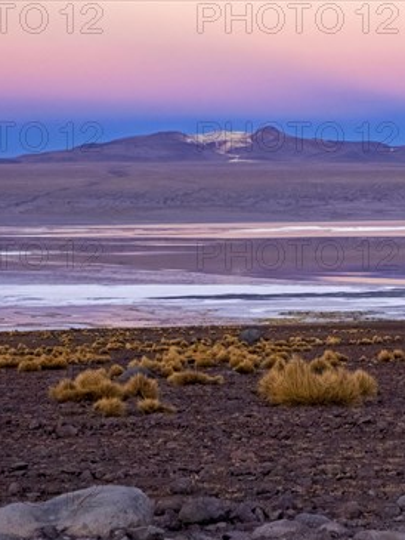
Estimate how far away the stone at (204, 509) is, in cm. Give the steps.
Opposite edges: (178, 511), (232, 509)
True size ≈ 32.8 cm
Size in the image = √((232 - 178)² + (511 - 509)²) = 54 px
Focal length ≈ 1260 px
Distance = focal length · true size / size in the image = 1260 · 32.8 / 54 = 765.3 cm
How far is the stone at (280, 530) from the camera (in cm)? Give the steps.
Opposite edges: (252, 534), (300, 524)
True size ≈ 28.6 cm
Size in the image = √((300 - 252)² + (534 - 524)²) = 49 px
Distance = focal length · true size / size in the image = 1260 · 28.6 / 49 = 735.4 cm
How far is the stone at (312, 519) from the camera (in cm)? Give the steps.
Opposite edges: (295, 517), (329, 522)
True size ≈ 21.1 cm
Size in the image = √((329 - 295)² + (522 - 517)²) = 34 px
Distance = focal length · true size / size in the image = 1260 · 21.1 / 34 = 781.9 cm
